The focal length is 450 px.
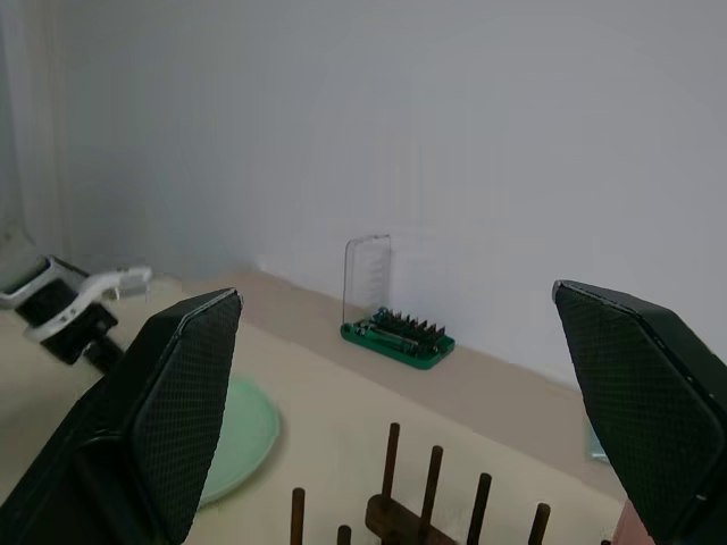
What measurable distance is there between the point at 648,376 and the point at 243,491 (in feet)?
1.248

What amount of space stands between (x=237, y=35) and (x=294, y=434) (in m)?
0.769

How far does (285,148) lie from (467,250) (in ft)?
1.324

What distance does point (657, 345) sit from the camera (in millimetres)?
70

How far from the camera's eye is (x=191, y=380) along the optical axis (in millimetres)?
74

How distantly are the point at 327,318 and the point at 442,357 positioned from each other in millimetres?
206

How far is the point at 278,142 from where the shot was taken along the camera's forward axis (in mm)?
862

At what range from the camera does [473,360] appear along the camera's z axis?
0.667 m

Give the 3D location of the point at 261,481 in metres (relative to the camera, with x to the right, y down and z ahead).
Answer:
(-0.085, 0.184, 0.392)

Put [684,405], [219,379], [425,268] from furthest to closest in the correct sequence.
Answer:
[425,268], [219,379], [684,405]

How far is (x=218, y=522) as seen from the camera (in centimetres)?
34.6

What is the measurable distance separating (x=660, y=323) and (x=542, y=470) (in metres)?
0.428

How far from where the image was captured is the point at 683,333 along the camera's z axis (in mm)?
71

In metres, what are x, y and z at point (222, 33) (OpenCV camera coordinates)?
(-0.274, -0.479, 0.891)

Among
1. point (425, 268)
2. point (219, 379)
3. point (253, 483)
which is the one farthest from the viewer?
point (425, 268)

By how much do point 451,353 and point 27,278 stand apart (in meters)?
0.536

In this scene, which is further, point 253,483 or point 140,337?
point 253,483

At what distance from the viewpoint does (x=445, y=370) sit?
631 mm

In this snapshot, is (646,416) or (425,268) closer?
(646,416)

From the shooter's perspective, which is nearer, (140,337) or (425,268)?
(140,337)

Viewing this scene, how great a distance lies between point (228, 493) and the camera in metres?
0.376

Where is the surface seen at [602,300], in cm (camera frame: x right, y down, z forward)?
(4.6, 0.5, 8.5)

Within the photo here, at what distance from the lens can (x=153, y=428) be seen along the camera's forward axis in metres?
0.062
